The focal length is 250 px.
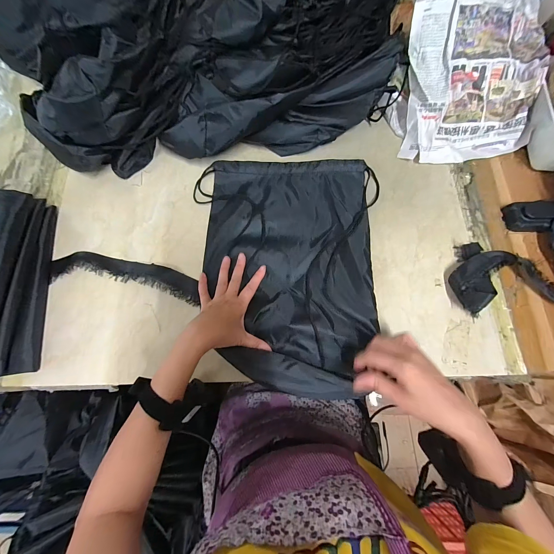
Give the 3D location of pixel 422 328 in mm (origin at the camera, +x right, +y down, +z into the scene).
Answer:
(230, 81, 399)

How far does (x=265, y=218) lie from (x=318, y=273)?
13.7cm

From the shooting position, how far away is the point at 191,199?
46.3cm

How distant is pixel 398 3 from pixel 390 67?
174 millimetres

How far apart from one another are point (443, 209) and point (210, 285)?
1.407 feet

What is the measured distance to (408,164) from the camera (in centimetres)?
48.1

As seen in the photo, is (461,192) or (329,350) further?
(461,192)

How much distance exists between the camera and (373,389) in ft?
0.993

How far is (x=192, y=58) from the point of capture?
37.8 cm

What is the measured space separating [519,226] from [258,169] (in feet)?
1.514

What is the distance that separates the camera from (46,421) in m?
0.452

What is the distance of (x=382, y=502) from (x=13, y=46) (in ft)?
3.311

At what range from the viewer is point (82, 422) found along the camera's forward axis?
1.642 feet

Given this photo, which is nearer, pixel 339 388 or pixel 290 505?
pixel 290 505

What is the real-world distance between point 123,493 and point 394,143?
665mm

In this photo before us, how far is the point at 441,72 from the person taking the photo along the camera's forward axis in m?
0.437

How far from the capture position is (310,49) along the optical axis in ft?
1.450

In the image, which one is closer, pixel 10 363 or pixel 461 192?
pixel 10 363

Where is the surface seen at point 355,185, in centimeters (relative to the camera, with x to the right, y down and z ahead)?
(14.0, -16.4, 45.5)

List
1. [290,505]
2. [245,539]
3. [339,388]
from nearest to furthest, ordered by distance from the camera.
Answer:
[245,539] → [290,505] → [339,388]

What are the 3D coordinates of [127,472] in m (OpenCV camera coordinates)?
(-0.162, 0.213, 0.275)

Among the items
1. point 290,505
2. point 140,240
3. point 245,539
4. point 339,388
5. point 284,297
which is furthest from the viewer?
point 140,240

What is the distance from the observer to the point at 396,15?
0.462m
